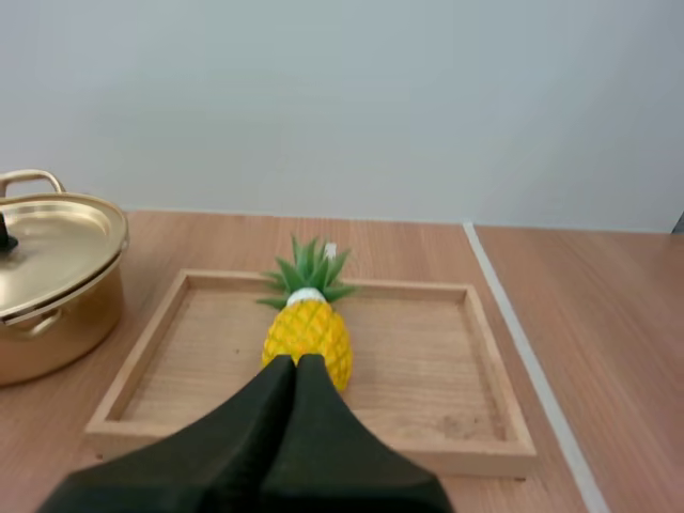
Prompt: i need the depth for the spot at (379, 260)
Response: 0.435 metres

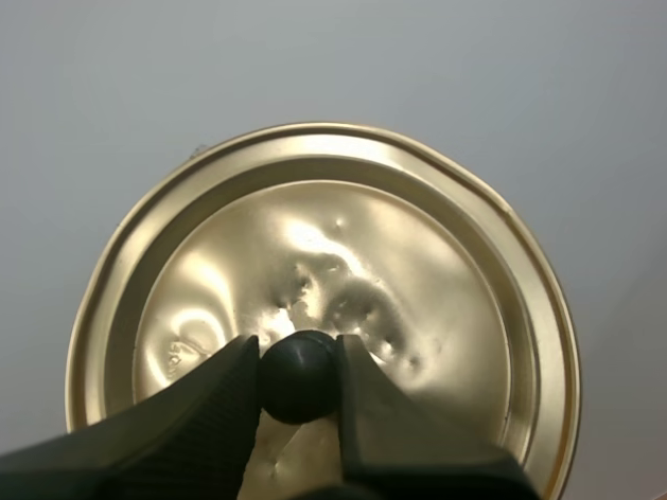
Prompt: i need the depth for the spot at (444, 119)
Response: 0.365 metres

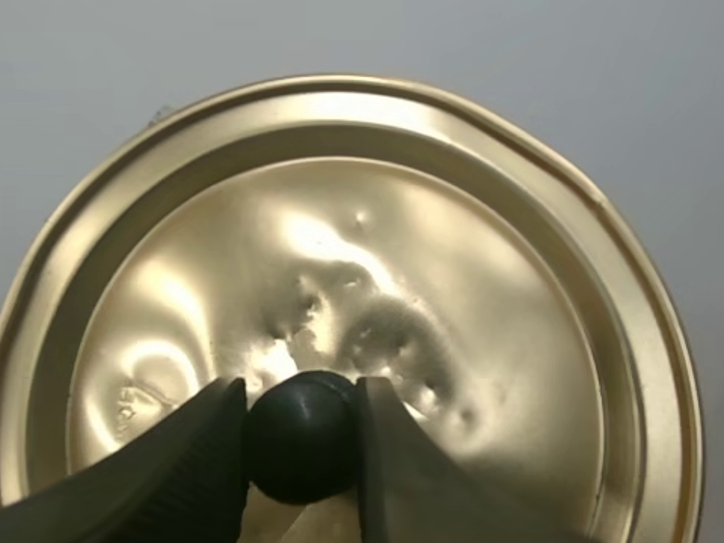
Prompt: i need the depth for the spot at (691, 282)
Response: 0.378 metres

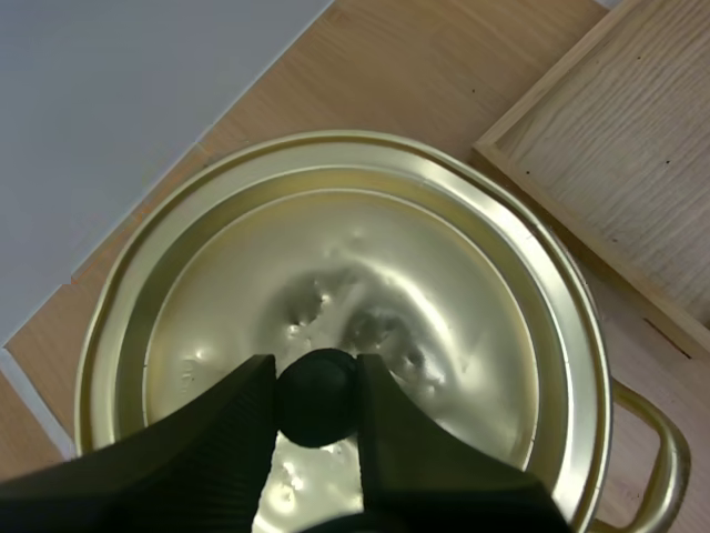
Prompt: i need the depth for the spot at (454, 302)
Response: 0.140 metres

